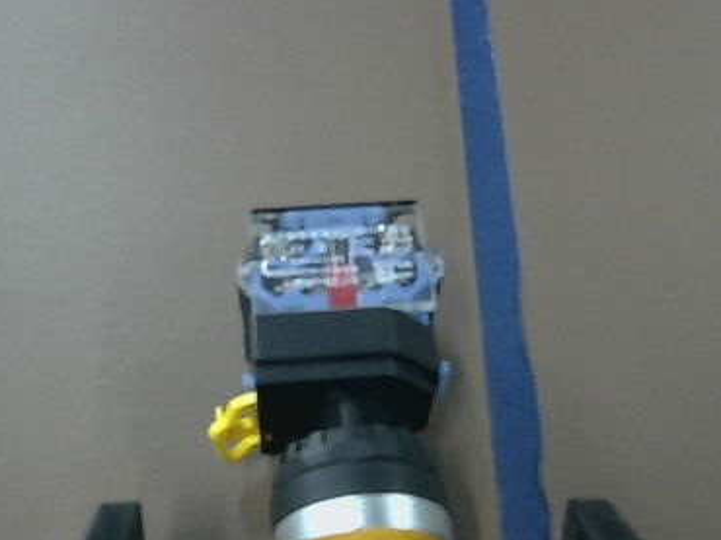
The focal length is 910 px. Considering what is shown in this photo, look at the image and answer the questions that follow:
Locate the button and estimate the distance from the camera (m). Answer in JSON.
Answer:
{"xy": [347, 369], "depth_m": 0.152}

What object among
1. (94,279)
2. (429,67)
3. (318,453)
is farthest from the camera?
(429,67)

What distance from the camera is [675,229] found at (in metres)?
0.208

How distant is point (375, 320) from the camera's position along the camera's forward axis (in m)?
0.157

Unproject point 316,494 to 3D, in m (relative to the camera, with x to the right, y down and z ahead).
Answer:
(-0.007, 0.035, 0.139)

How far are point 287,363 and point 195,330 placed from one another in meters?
0.042

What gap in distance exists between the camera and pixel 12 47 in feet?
0.763

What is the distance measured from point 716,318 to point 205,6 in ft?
0.486

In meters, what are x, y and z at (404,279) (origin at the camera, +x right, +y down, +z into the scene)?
(0.008, 0.002, 0.163)

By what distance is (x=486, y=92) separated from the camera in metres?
0.230

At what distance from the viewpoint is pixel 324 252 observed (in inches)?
6.54

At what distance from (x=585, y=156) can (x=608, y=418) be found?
2.65 inches

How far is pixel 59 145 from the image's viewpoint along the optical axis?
0.215m

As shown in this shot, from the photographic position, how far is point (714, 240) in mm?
207

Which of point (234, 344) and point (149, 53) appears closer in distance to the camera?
point (234, 344)

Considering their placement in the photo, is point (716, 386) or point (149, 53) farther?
point (149, 53)

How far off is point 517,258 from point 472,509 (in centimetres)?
5.9

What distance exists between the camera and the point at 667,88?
0.233 metres
